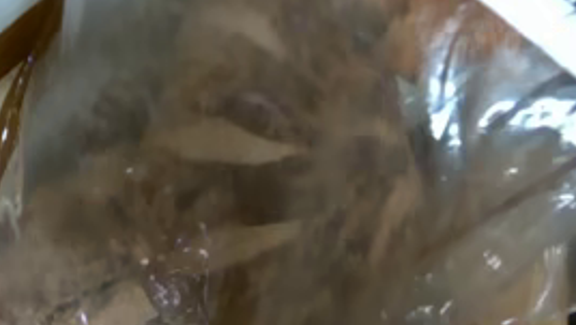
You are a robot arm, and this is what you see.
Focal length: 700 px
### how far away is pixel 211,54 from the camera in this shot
It's about 103mm away.

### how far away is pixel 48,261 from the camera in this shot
It's about 112mm away.

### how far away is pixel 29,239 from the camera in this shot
It's about 113mm away.

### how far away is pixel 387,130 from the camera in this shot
It's about 101mm away.

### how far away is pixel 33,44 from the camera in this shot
It's about 109mm away.

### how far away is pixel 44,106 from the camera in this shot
It's about 109mm away.

